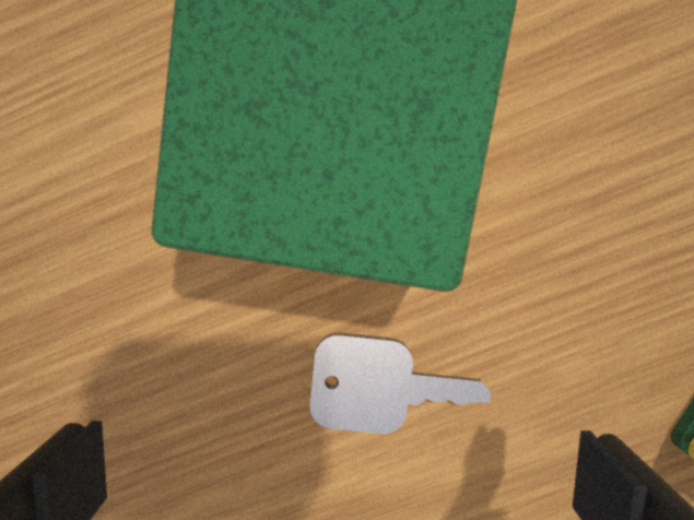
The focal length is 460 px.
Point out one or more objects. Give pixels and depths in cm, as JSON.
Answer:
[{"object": "sponge", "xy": [330, 131], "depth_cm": 8.2}, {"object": "key", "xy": [377, 383], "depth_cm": 12.7}]

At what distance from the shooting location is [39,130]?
0.400 ft

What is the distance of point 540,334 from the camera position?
128 millimetres

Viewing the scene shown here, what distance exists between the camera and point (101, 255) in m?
0.126

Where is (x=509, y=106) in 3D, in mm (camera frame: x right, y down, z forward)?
(43, -40, 120)

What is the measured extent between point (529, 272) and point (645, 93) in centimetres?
5.5

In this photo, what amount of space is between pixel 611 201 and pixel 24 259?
0.526 ft

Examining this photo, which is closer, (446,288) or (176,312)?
(446,288)

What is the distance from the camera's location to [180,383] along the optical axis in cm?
13.1

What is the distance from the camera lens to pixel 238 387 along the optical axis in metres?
0.131

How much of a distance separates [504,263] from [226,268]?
0.076 meters

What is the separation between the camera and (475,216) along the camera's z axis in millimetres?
124

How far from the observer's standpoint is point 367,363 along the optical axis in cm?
12.6

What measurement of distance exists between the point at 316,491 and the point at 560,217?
4.10 inches

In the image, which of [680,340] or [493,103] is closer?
[493,103]

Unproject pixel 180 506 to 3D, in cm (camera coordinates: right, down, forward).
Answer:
(-4.9, 7.3, 13.6)

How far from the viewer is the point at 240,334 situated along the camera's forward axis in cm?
12.9
